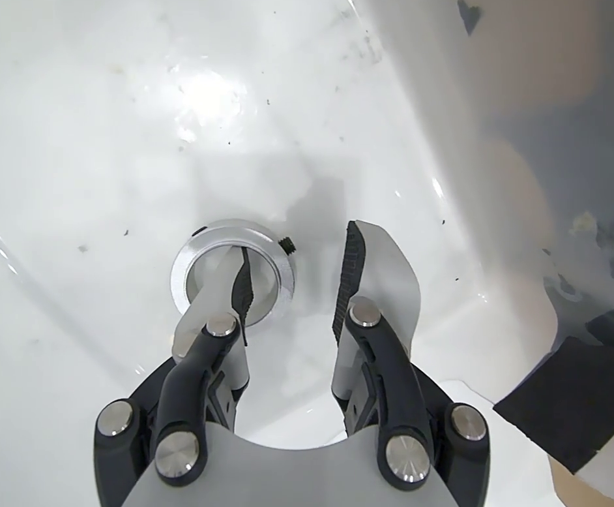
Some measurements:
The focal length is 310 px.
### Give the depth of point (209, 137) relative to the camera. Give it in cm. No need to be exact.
12cm

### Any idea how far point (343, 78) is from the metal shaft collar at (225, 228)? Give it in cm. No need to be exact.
7cm

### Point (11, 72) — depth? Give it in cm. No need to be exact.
10cm

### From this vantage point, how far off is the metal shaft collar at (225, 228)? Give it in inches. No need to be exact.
5in

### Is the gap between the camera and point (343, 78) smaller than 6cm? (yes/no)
no

